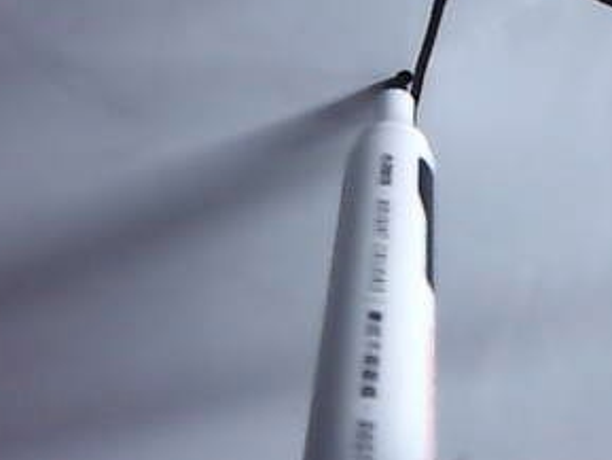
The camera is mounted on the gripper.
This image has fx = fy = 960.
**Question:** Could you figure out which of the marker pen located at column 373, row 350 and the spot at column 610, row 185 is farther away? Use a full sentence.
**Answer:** Between the marker pen located at column 373, row 350 and the spot at column 610, row 185, the greater distance from the camera belongs to the spot at column 610, row 185.

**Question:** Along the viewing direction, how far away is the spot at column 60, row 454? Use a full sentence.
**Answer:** The estimated depth of the spot at column 60, row 454 from the camera is 27.9 centimeters.

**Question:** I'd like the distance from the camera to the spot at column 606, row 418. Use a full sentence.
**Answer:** The camera is separated from the spot at column 606, row 418 by 21.1 centimeters.

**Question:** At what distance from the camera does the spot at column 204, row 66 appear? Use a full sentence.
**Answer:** The spot at column 204, row 66 has a depth from the camera of 19.3 centimeters.

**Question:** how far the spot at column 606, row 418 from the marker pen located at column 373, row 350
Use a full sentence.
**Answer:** The distance of the spot at column 606, row 418 from the marker pen located at column 373, row 350 is about 10.9 centimeters.

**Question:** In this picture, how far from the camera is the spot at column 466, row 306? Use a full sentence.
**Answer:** Along the camera's viewing axis, the spot at column 466, row 306 is 20.5 centimeters out.

